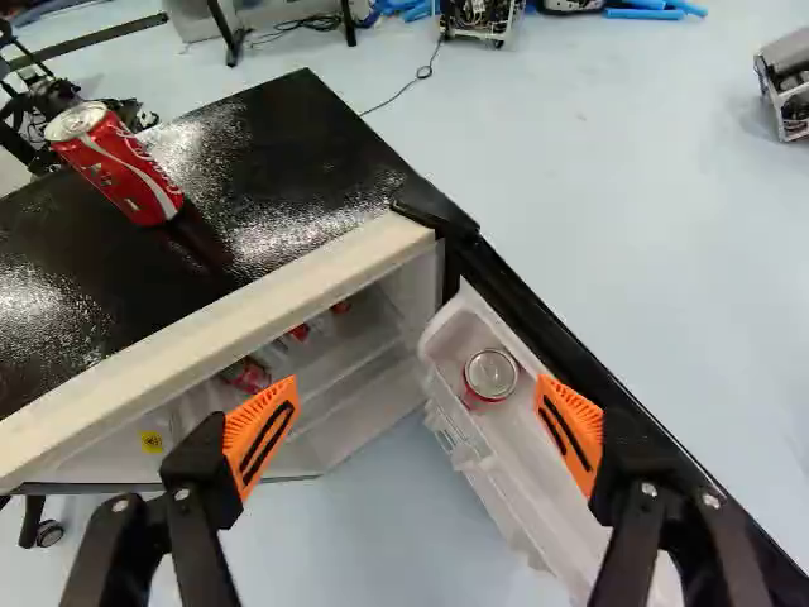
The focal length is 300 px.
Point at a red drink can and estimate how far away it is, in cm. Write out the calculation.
Position in the image: (489, 377)
Endpoints: (489, 403), (492, 348)
Span in the image = √((492 − 489)² + (403 − 348)²) = 55 px
Real span ≈ 5.5 cm
Distance = focal length × real span / span in the image = 300 × 5.5 / 55 = 30.0 cm
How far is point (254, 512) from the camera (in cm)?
87.8
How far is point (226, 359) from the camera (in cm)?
25.5
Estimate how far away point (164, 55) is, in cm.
231.7
